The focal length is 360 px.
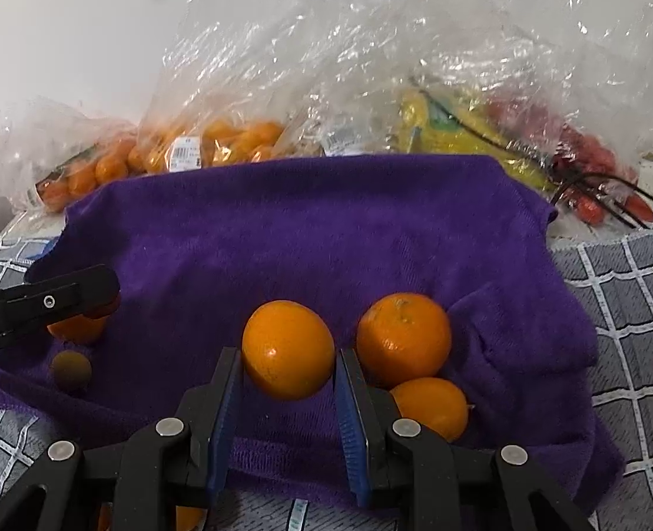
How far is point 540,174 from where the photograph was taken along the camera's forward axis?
0.239 meters

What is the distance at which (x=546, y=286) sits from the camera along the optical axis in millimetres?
149

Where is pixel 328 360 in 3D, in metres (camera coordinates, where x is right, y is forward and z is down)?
(0.001, 0.113, 0.030)

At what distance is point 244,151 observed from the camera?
30.5 centimetres

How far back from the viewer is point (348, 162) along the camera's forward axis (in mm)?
251

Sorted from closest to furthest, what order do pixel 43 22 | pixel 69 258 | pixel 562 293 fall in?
pixel 562 293, pixel 69 258, pixel 43 22

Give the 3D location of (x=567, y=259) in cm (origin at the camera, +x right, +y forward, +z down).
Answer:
(15.6, 19.7, -0.4)

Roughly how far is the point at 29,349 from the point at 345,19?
366 mm

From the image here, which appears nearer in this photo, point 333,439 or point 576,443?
point 576,443

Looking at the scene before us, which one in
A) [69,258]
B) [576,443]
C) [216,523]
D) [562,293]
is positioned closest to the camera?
[576,443]

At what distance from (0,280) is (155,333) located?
232 millimetres

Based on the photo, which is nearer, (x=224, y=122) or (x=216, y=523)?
(x=216, y=523)

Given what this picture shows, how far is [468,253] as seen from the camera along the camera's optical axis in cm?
20.9

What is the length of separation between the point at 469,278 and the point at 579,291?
75mm

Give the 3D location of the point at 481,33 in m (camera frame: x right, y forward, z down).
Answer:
(0.117, 0.206, -0.165)

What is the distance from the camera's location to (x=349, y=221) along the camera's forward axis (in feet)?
0.814

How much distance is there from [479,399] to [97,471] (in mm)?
146

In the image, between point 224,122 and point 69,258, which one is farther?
point 224,122

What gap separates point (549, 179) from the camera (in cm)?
23.6

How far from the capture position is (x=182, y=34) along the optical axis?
0.276 metres

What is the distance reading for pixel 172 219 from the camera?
0.275 meters

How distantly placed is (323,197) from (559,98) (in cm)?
20.0

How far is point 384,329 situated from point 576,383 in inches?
3.38
